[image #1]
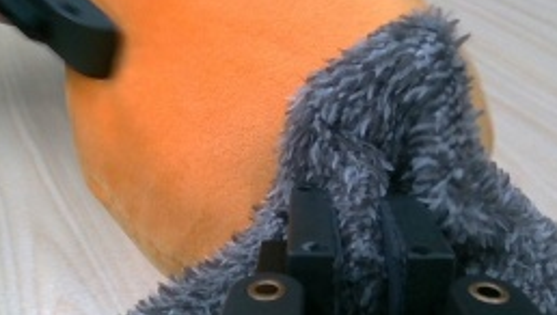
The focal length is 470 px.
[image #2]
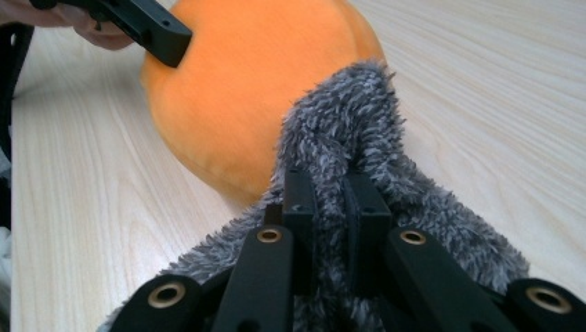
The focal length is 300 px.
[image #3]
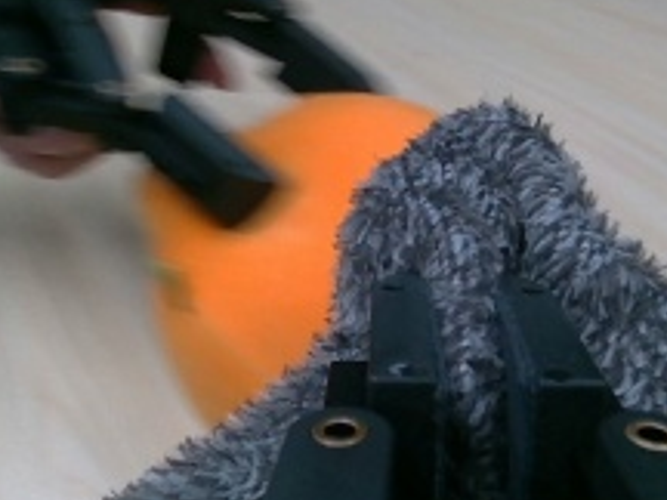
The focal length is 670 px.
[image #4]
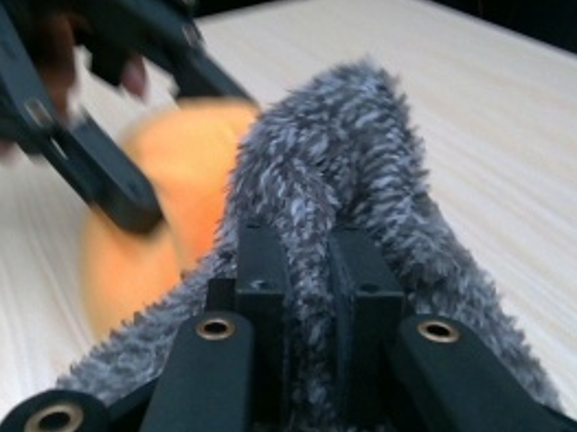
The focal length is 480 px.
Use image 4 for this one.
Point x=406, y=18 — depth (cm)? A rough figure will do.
I'd say 58 centimetres.
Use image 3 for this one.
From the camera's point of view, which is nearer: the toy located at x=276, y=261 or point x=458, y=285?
Point x=458, y=285 is in front.
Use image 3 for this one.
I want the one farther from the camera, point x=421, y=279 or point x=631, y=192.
Point x=631, y=192 is farther.
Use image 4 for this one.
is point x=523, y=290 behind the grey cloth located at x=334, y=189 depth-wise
yes
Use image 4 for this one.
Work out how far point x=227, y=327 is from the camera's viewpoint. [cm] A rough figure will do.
Looks like 7 centimetres.
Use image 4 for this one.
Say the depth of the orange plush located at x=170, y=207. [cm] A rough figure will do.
Its depth is about 13 centimetres.
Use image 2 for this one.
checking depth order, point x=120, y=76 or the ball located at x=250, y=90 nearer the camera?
The ball located at x=250, y=90 is in front.
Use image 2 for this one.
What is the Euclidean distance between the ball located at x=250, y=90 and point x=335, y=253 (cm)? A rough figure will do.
About 8 centimetres apart.
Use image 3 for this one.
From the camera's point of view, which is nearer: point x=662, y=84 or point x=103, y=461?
Point x=103, y=461 is nearer.
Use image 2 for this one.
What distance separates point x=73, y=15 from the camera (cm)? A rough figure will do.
Around 17 centimetres.
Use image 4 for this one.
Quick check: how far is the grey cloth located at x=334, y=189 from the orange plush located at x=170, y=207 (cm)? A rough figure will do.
Roughly 5 centimetres in a straight line.
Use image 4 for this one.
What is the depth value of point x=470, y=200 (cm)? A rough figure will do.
Approximately 32 centimetres.
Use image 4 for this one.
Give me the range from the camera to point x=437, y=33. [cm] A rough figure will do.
It's about 54 centimetres away.
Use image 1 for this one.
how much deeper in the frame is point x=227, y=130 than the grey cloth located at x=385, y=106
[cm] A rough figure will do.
About 3 centimetres.
